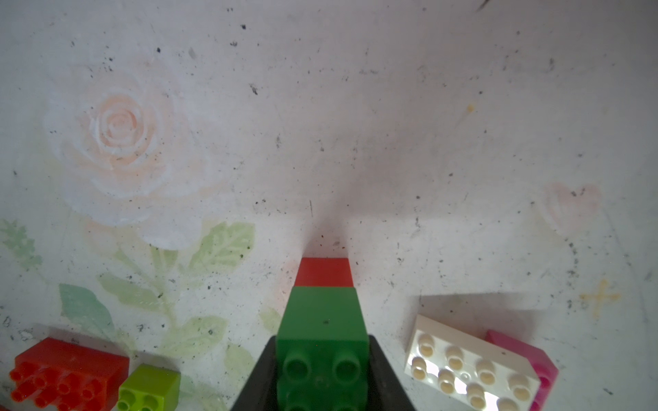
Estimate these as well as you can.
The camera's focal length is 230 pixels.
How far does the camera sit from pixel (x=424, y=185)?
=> Close to 5.7 in.
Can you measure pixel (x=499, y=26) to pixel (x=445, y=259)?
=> Approximately 5.0 in.
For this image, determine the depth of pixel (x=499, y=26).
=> Its depth is about 5.0 in.
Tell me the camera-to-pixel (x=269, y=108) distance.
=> 5.5 in or so.
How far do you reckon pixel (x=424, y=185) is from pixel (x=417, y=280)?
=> Estimated: 2.4 in.
